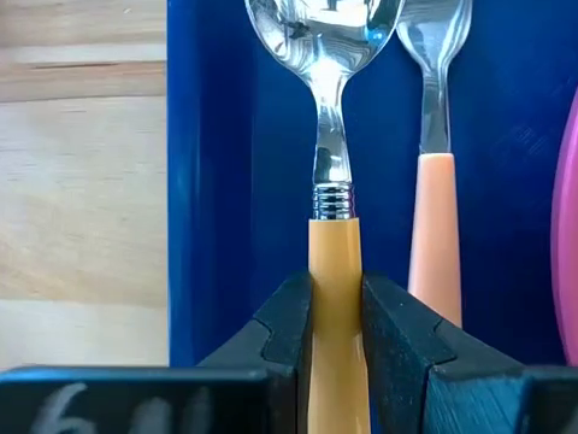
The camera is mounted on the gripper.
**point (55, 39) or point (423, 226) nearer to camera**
The nearer one is point (423, 226).

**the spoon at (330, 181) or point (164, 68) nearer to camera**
The nearer one is the spoon at (330, 181).

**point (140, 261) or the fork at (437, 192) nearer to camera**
The nearer one is the fork at (437, 192).

